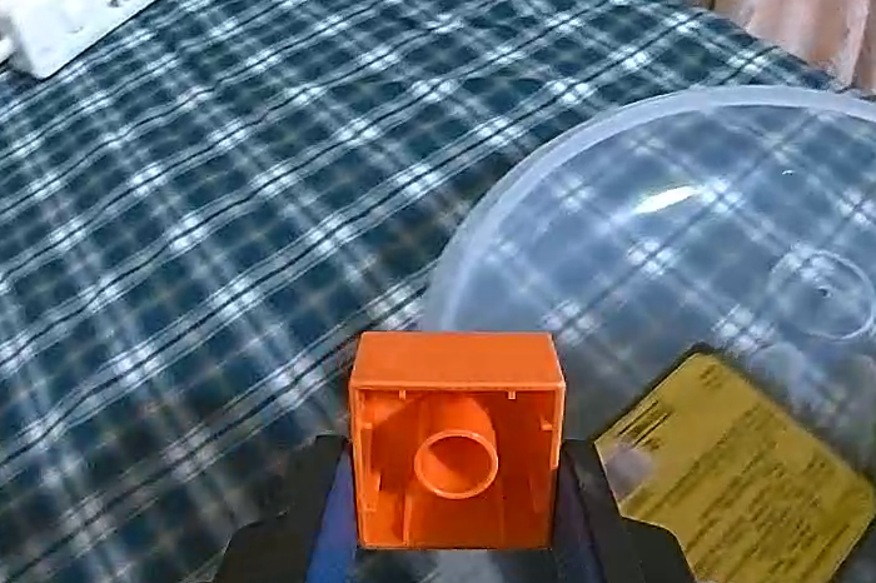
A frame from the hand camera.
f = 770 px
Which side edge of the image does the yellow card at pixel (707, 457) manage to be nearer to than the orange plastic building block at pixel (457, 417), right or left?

right

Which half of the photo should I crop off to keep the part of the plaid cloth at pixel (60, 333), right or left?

right

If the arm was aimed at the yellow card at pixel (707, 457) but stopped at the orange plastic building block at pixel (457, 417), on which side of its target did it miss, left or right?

left

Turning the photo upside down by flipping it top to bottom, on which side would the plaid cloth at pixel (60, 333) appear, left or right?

left

